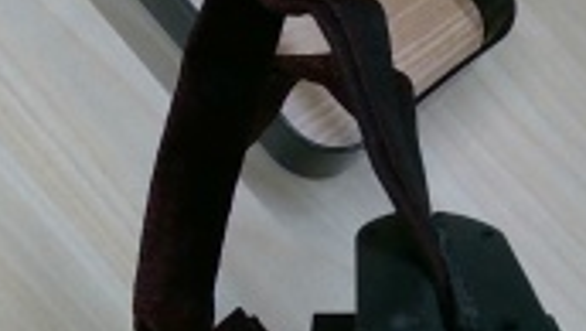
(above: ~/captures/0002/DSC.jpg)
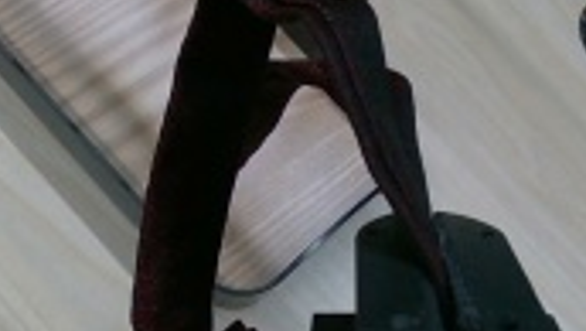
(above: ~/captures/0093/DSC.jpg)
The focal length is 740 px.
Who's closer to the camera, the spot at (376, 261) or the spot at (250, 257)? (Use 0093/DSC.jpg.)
the spot at (376, 261)
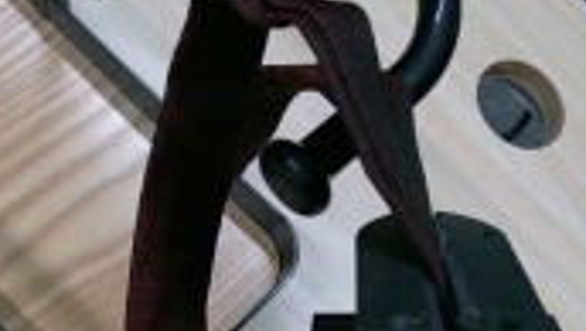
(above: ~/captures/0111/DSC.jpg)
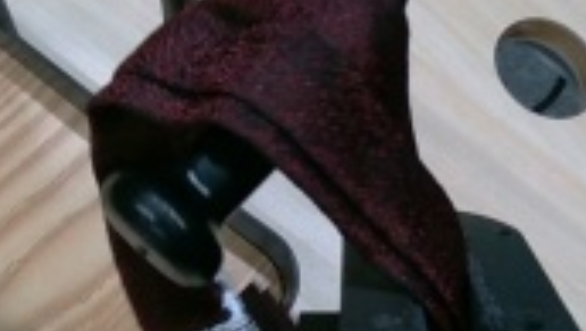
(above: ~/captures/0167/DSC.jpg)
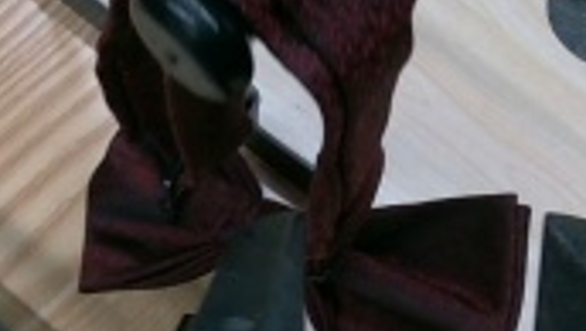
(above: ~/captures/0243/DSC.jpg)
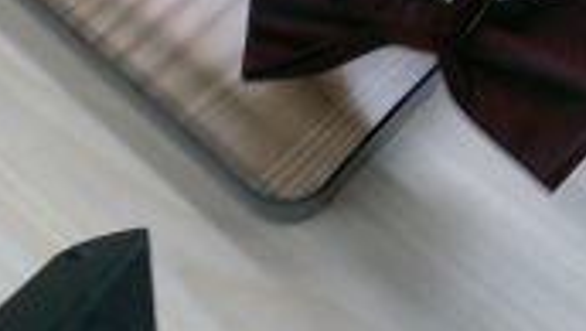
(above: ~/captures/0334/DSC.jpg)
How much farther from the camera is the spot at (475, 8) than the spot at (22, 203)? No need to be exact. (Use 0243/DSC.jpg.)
56 mm
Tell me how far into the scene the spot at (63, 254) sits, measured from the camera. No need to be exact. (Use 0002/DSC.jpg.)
231 mm
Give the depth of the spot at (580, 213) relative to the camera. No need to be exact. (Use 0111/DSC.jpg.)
356 mm
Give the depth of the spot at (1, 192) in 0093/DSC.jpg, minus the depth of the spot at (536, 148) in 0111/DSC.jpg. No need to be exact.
-96 mm
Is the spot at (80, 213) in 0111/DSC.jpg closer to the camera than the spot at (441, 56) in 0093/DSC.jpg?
yes
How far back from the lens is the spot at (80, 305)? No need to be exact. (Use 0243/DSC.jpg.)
241 mm
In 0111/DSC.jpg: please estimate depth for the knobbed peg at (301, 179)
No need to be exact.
96 mm
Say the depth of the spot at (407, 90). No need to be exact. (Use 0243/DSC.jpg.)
290 mm
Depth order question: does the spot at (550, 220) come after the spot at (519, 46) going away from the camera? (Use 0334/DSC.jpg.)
yes
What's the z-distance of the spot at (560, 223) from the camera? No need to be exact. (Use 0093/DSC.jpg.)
320 mm
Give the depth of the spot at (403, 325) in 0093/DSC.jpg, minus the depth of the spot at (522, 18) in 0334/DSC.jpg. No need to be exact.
-120 mm
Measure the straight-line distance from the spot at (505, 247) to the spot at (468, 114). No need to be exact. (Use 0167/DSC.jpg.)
221 mm
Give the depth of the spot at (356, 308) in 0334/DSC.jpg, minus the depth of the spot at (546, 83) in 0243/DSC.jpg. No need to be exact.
-40 mm
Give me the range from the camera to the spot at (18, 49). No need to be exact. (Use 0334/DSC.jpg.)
293 mm
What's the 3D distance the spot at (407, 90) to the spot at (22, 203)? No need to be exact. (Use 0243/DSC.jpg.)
145 mm
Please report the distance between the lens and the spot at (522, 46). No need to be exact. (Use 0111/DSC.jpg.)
389 mm
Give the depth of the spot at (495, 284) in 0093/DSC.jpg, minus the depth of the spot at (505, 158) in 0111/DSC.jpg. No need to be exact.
-272 mm
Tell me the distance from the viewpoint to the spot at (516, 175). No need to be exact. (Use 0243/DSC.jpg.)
279 mm
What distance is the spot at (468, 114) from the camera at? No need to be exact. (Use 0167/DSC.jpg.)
307 mm
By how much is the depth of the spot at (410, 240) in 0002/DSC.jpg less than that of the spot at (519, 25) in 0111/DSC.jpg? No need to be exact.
290 mm
